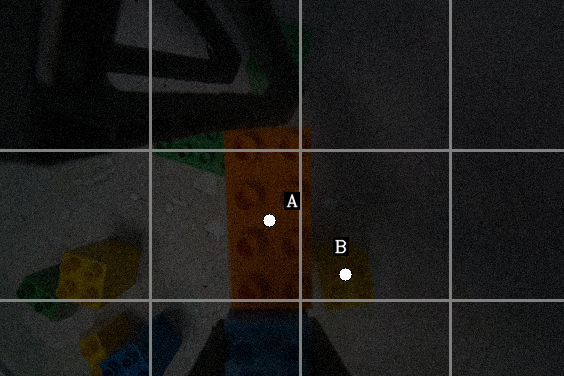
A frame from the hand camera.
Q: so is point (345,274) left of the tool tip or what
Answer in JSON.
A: {"answer": false}
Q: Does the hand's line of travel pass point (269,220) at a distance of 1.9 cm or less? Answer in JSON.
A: {"answer": false}
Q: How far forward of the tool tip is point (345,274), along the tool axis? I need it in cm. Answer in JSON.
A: {"answer_cm": 4.5}
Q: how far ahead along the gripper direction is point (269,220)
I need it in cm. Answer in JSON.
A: {"answer_cm": 0.8}
